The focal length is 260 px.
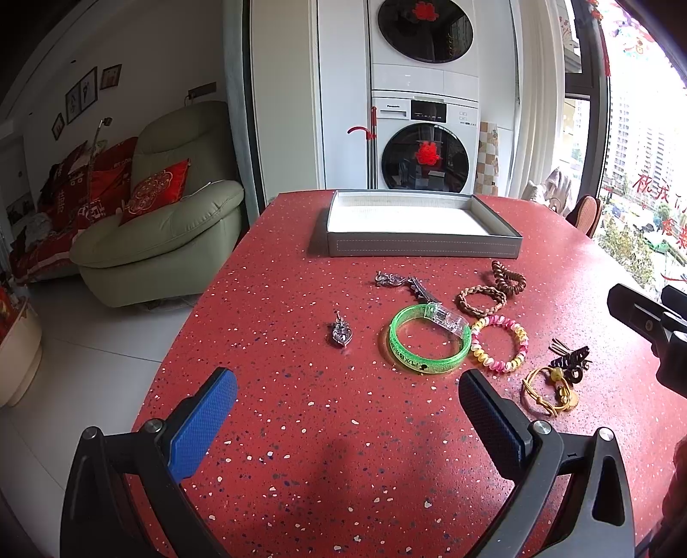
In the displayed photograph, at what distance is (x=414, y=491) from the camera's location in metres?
0.129

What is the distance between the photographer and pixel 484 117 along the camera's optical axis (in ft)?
3.881

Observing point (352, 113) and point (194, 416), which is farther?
point (352, 113)

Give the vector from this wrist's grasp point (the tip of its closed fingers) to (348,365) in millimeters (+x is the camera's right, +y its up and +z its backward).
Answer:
(2, -25, -87)

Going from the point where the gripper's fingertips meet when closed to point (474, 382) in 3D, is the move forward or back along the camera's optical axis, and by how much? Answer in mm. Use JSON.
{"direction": "back", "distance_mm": 35}

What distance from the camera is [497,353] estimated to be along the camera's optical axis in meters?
0.215

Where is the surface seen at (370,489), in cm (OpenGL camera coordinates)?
(1.5, -12.3, -13.4)

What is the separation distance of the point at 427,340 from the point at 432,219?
29.5 centimetres

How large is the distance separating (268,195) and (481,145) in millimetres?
1231

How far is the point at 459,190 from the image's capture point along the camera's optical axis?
4.440ft

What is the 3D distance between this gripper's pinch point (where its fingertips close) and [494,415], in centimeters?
7.6

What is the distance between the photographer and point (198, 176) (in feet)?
3.919

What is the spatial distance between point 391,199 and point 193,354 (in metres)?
0.448

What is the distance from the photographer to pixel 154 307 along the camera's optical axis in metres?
1.142

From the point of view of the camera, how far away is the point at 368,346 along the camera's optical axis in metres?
0.233

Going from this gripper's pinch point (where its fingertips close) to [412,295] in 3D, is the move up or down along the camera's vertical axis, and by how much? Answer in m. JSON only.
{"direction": "up", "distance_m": 0.032}

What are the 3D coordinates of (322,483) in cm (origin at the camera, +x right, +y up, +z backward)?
(-1.5, -12.2, -13.8)

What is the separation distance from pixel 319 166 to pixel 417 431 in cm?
114.5

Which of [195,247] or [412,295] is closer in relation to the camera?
[412,295]

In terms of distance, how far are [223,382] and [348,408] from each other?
11.2cm

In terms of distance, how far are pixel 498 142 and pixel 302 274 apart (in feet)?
5.143

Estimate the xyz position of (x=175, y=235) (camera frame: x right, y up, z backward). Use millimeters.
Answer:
(-666, 230, -862)

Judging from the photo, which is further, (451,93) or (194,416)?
(451,93)

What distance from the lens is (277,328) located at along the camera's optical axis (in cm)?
25.7

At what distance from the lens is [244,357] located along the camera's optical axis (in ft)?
0.749

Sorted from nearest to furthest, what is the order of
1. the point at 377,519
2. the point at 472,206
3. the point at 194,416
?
1. the point at 194,416
2. the point at 377,519
3. the point at 472,206

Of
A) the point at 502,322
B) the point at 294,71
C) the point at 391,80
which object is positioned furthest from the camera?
the point at 391,80
